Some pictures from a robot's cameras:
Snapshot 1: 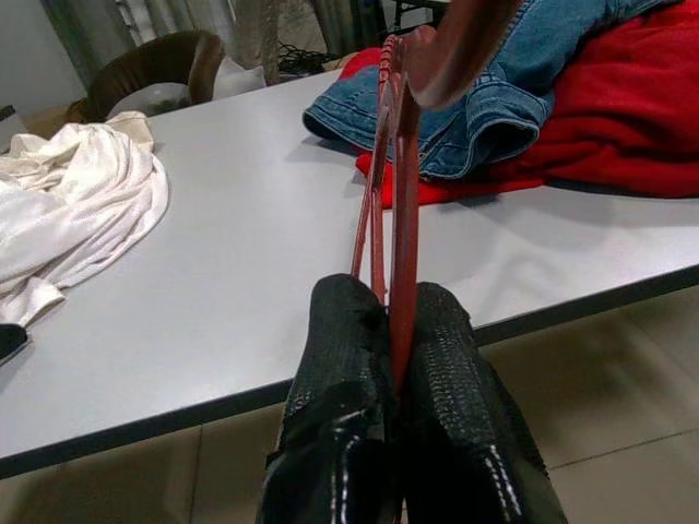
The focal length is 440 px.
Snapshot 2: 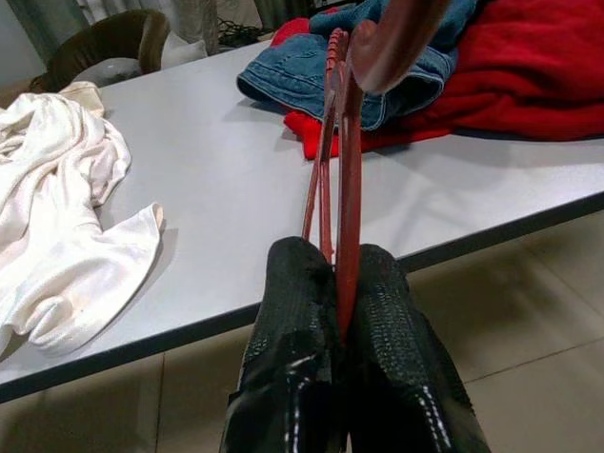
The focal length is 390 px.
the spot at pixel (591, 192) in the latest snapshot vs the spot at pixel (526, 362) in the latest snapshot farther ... the spot at pixel (526, 362) in the latest snapshot
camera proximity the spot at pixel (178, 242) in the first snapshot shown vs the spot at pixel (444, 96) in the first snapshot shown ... the spot at pixel (444, 96) in the first snapshot shown
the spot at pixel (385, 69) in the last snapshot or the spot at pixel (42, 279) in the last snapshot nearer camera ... the spot at pixel (385, 69) in the last snapshot
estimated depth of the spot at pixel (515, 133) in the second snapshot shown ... 29.5 centimetres
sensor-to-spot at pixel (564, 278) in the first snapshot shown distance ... 24.3 centimetres
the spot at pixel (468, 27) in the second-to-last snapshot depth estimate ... 5.0 centimetres
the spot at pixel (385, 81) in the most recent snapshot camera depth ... 6.1 centimetres
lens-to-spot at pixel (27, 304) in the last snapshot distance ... 22.6 centimetres
